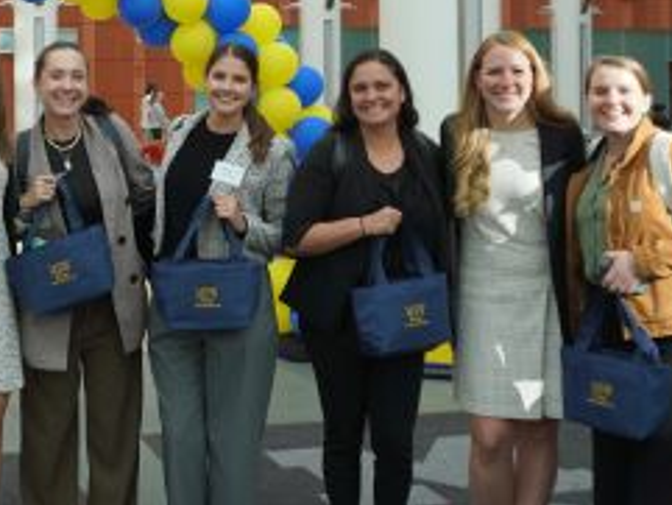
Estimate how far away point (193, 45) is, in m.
7.285
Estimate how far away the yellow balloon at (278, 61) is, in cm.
745.7
